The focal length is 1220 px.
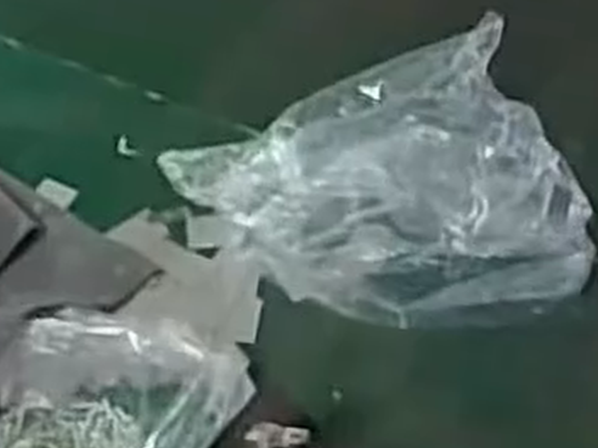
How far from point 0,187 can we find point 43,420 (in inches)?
6.07

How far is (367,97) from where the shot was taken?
691mm

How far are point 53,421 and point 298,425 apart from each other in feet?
0.453

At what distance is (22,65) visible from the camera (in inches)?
30.70

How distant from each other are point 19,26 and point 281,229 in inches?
38.13

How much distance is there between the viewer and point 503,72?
145.5 cm

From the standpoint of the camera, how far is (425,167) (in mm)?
675

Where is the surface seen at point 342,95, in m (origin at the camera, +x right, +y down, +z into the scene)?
(0.025, -0.073, 0.696)

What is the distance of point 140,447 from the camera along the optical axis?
600mm

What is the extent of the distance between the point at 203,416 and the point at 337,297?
0.348 feet

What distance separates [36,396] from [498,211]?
262 millimetres

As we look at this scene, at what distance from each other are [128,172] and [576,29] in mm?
808

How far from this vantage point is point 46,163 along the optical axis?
74.0 cm

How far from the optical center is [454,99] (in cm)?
69.5

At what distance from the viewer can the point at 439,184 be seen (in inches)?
26.25

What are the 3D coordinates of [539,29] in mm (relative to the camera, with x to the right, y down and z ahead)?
(281, -228, 1416)

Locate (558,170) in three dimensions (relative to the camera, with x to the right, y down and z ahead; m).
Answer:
(0.139, -0.029, 0.649)

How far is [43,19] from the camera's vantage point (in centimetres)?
153.0
